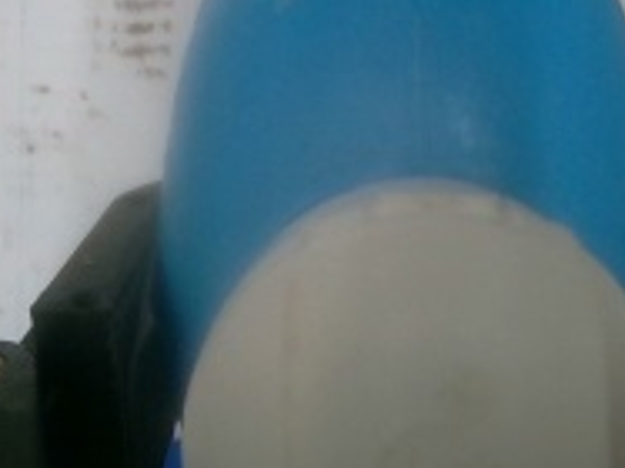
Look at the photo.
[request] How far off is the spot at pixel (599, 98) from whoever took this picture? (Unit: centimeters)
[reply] 7.4 centimeters
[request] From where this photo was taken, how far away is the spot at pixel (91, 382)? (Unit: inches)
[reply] 2.9 inches
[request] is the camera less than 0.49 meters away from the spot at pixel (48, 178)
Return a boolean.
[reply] True
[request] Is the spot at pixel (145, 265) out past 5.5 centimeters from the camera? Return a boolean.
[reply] True
